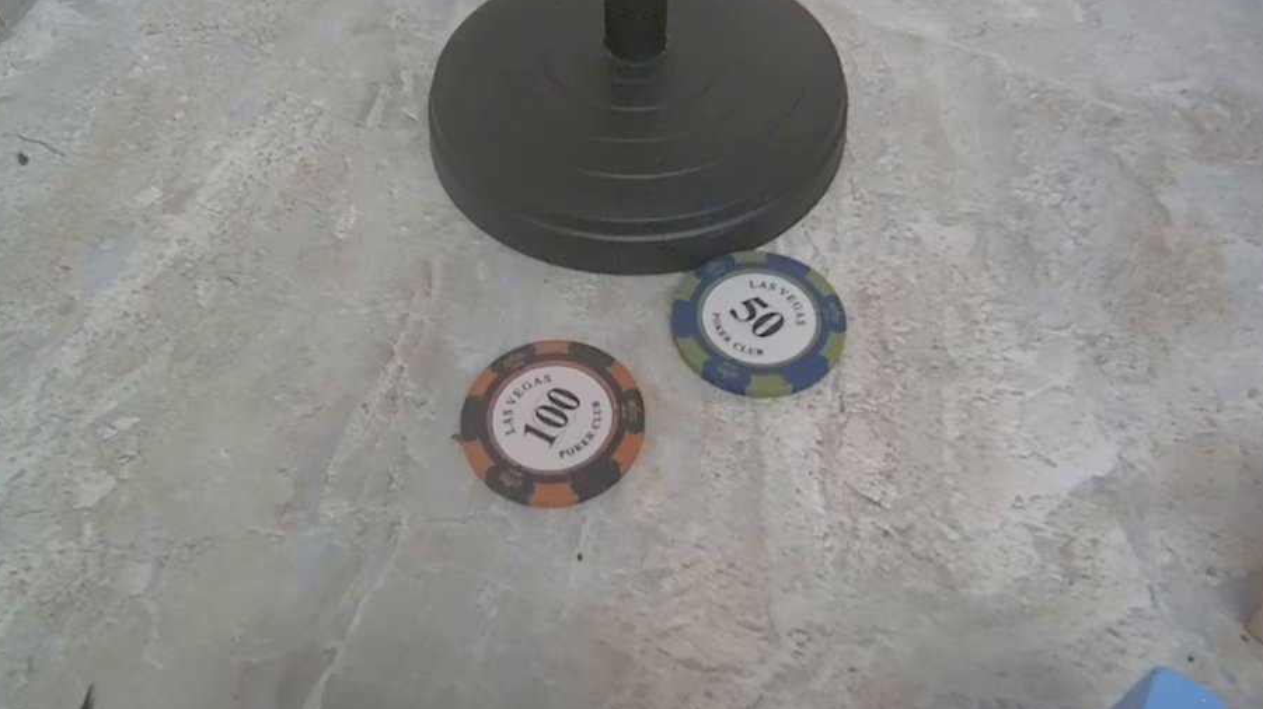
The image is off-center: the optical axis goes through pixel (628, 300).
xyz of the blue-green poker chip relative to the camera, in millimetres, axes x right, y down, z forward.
(38, -7, 212)
